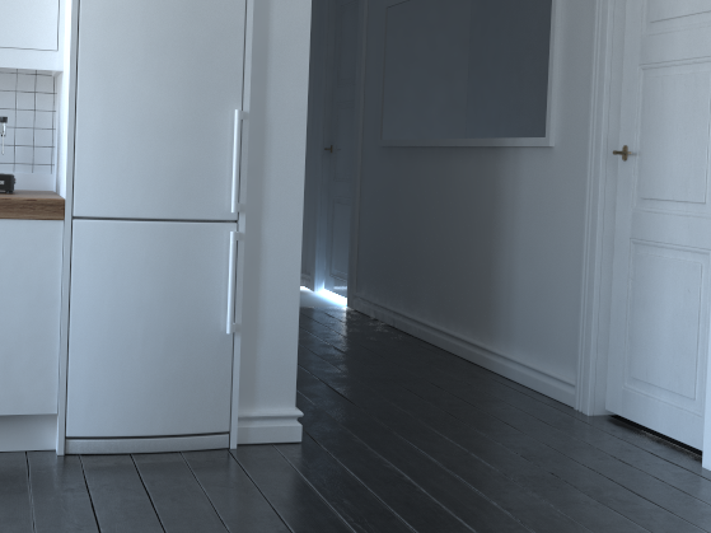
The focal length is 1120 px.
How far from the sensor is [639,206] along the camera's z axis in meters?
4.64

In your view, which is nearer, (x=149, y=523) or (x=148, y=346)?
(x=149, y=523)

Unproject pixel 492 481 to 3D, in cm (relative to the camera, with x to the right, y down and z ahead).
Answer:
(46, 71, 379)

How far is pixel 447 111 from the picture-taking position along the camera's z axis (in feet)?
20.8

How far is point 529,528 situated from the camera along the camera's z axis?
10.9 ft

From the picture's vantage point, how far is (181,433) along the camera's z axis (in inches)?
156

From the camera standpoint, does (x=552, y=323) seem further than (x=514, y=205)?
No

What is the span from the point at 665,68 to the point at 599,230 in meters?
0.74

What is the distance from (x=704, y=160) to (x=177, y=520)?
92.3 inches

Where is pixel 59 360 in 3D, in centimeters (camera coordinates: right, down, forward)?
(-102, 32, 384)

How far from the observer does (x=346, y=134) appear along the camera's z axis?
835 cm

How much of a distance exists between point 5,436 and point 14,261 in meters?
0.62

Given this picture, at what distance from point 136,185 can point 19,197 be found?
1.28 feet

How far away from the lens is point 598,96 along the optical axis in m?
4.77

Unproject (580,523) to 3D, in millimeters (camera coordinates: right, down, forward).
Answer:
(668, 761, 3397)

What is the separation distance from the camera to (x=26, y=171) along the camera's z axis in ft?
14.4

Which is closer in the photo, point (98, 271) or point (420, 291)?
point (98, 271)

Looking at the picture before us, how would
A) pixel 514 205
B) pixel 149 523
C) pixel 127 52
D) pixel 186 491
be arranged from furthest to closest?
pixel 514 205 → pixel 127 52 → pixel 186 491 → pixel 149 523

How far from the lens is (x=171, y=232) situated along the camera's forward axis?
387 centimetres

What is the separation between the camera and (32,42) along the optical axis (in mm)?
3981

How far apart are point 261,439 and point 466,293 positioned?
89.6 inches

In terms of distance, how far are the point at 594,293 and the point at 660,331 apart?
40 centimetres

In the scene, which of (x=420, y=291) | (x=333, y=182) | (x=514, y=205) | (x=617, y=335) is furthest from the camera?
(x=333, y=182)
